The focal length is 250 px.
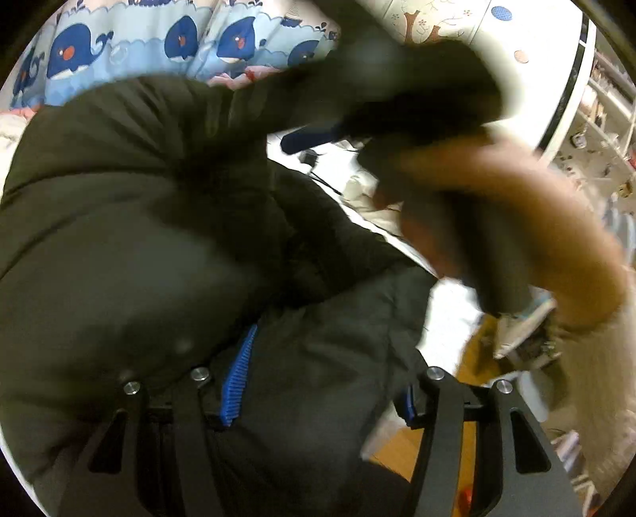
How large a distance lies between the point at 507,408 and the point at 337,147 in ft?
2.511

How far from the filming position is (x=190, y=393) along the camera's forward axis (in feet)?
0.233

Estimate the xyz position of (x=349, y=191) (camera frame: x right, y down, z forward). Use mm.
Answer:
(69, -168, 530)

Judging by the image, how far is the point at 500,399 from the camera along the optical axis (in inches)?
2.41

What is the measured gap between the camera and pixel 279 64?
88.9 centimetres

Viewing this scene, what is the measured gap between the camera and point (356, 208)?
0.509m

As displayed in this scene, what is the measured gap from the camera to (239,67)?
75.5 centimetres

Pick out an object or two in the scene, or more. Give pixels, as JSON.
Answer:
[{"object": "large black puffer jacket", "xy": [139, 238]}, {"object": "tree decal", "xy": [411, 25]}]

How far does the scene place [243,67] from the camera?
766mm

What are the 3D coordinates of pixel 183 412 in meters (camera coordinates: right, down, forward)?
(-0.044, 0.047, 0.061)

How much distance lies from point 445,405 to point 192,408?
84 millimetres

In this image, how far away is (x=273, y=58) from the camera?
0.835 metres

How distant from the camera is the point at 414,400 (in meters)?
0.075

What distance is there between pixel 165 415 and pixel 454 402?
10.0cm
